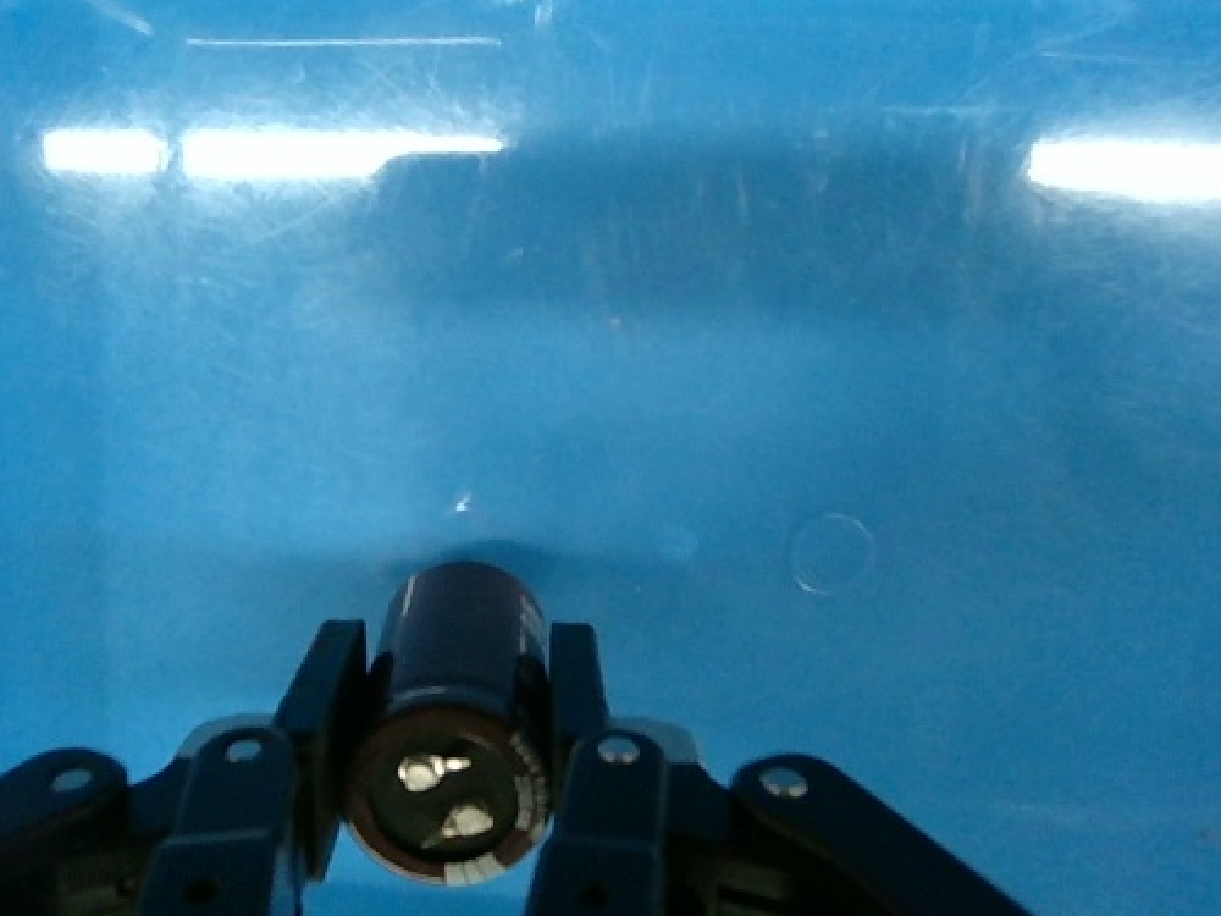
> In the real world, how wide is the capacitor? In inches, please. Answer in JSON.
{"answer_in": 1.0}
> From the camera's point of view, which is nearer: the capacitor or the blue tray? Answer in JSON.
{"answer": "capacitor"}
> Determine the length of the capacitor. In inches, please. Answer in JSON.
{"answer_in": 2.1}
> How far from the capacitor at (448, 782) is the blue tray at (704, 191)? In inches, please. Answer in JSON.
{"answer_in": 4.2}
